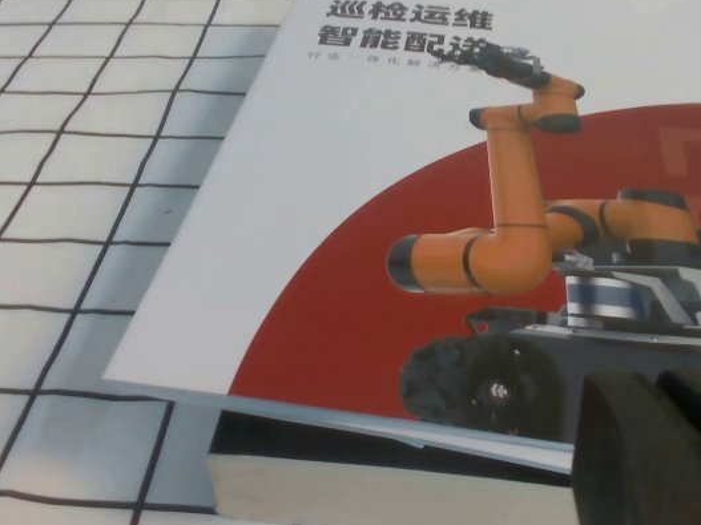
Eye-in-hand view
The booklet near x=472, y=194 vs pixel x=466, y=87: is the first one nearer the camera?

Yes.

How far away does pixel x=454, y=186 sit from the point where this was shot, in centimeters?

Approx. 26.7 cm.

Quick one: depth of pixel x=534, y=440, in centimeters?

Approx. 19.7 cm.

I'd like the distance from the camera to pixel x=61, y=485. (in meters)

Approx. 0.257 m.

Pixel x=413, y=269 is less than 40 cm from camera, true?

Yes.

